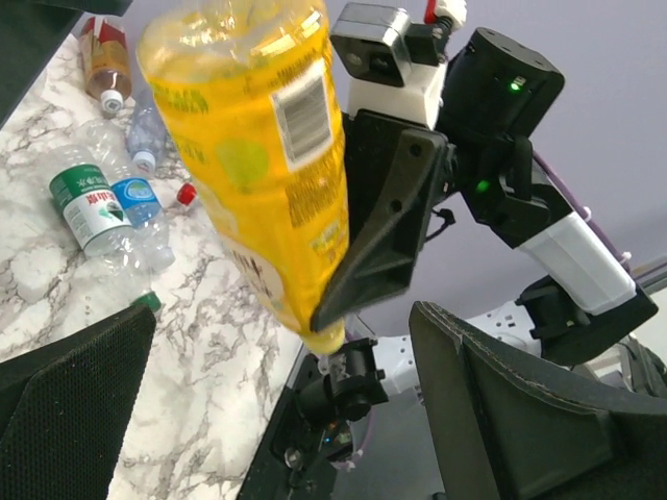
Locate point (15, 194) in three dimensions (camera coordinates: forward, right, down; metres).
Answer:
(0.493, -0.367, -0.065)

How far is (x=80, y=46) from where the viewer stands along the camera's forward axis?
0.713m

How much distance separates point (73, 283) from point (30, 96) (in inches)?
11.85

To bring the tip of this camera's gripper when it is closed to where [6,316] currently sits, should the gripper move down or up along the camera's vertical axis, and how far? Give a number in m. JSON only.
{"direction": "down", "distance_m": 0.044}

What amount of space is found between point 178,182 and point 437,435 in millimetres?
695

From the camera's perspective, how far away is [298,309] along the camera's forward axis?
0.239 metres

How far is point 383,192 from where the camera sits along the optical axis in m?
0.260

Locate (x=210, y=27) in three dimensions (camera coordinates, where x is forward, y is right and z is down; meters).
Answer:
(0.155, -0.043, -0.078)

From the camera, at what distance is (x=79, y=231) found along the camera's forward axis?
1.607ft

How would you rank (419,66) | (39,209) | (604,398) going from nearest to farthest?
(604,398) < (419,66) < (39,209)

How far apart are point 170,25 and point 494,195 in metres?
0.271

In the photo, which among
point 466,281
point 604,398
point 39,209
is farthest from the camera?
point 466,281

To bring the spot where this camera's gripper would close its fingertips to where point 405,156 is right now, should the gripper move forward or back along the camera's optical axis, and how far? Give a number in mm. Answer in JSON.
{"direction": "forward", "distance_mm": 107}

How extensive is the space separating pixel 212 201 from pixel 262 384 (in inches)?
19.02

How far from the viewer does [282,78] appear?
14.9 cm

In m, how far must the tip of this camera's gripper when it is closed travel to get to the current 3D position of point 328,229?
0.072

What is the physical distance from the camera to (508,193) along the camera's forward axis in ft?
1.154

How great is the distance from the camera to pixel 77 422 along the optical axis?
94 mm

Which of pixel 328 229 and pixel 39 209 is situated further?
pixel 39 209

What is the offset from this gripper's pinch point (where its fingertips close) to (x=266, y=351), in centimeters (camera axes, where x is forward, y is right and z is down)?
(51.8, -8.3, 13.1)

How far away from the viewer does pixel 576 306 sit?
0.507 m

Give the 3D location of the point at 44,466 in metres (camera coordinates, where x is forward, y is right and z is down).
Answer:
(0.081, -0.055, 0.041)

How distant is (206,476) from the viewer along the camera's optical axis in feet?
1.576

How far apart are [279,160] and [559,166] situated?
68.7cm

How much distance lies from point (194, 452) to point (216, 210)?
0.392 meters

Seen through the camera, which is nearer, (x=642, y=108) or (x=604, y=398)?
(x=604, y=398)
